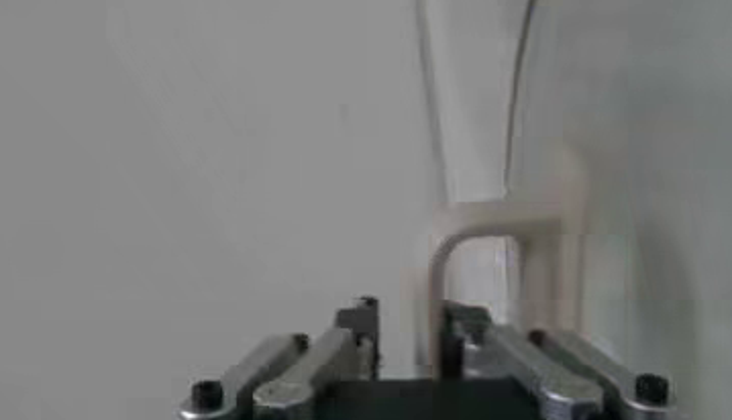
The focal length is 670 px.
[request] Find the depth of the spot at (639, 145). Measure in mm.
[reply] Somewhere near 218 millimetres.
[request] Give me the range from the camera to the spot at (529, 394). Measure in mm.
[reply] About 174 millimetres.
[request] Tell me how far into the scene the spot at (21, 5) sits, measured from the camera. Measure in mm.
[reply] It's roughly 461 millimetres from the lens.
